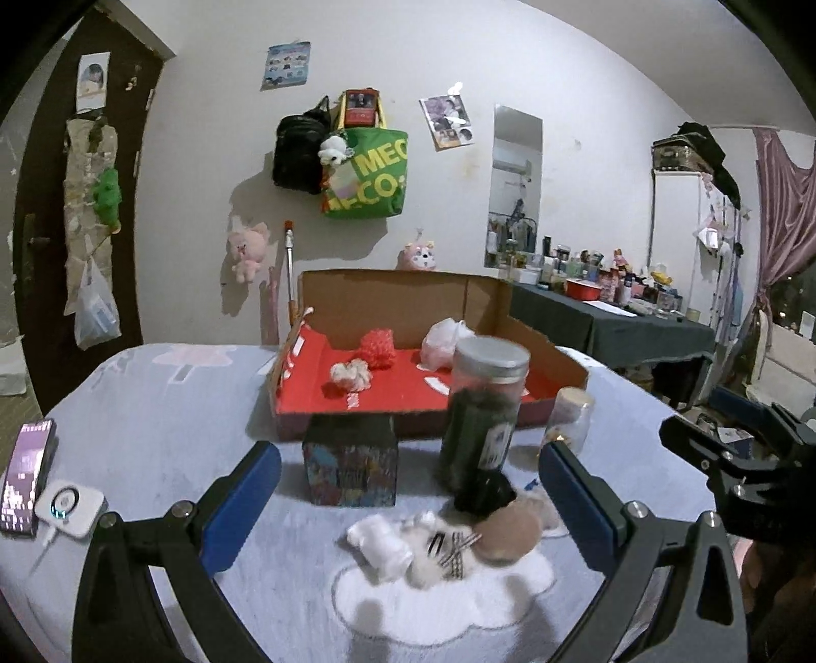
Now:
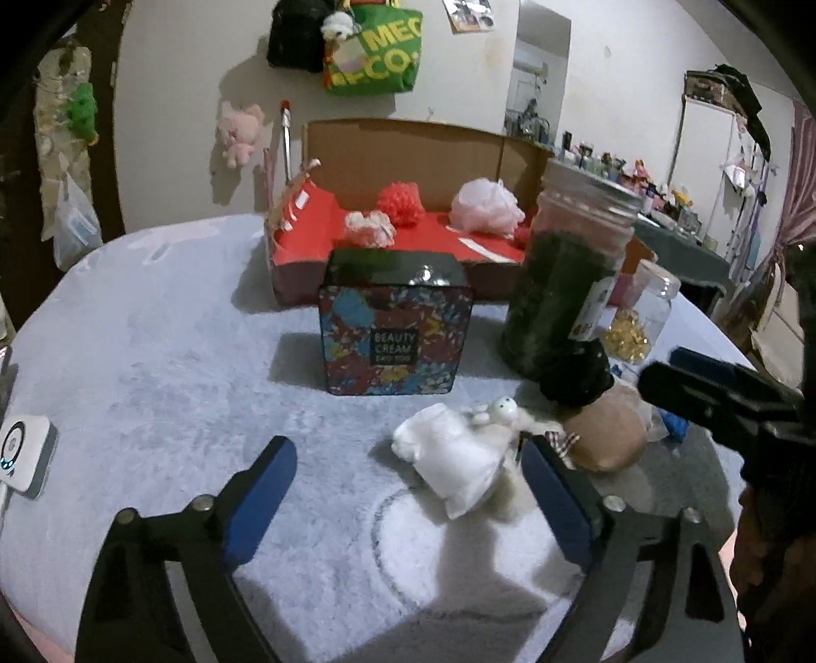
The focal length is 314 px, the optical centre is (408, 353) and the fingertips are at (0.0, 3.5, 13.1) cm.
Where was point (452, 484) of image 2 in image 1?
[380, 560]
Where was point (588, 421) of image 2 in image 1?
[491, 524]
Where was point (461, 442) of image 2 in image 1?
[388, 536]
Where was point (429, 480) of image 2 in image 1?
[368, 558]
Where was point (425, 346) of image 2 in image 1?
[371, 478]
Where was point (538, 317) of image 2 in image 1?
[457, 453]
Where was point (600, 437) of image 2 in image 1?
[498, 535]
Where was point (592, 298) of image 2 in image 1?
[490, 440]
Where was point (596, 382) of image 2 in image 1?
[488, 501]
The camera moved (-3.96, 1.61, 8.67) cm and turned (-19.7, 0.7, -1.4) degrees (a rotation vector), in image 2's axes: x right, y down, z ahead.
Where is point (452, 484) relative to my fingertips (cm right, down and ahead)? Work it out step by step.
In image 1: (380, 560)
Lens distortion: too large to triangulate
Depth ≈ 11.3 cm
Right of the camera ≈ 1.7 cm
Down from the camera ≈ 5.0 cm
From the fingertips = (right, down, depth) − fingertips = (1.7, 5.0, 11.3) − (0.0, 3.5, 13.1) = (1.7, 1.5, -1.8) cm
Would closing now pinch that exact spot? maybe
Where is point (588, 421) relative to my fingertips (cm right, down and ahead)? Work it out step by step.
In image 1: (491, 524)
Lens distortion: too large to triangulate
Depth ≈ 14.4 cm
Right of the camera ≈ 9.6 cm
Down from the camera ≈ 3.6 cm
From the fingertips = (right, down, depth) − fingertips = (9.6, 3.6, 14.4) − (0.0, 3.5, 13.1) = (9.6, 0.1, 1.3) cm
Would closing now pinch that exact spot? no
